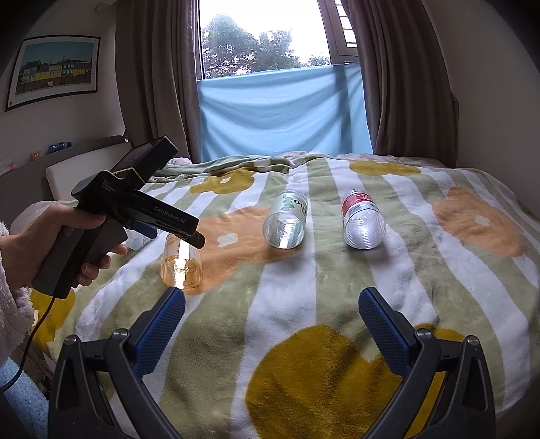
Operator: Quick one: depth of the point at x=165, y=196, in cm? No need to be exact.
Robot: About 65 cm from the camera.
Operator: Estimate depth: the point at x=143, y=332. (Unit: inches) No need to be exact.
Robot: Maybe 3 in.
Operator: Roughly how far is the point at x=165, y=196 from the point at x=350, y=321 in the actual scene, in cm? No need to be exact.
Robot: My estimate is 68 cm.
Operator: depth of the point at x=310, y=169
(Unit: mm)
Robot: It's roughly 668 mm from the lens.
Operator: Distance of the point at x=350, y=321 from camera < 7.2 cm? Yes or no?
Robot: No.
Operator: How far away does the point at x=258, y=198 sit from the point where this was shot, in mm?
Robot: Its depth is about 559 mm.
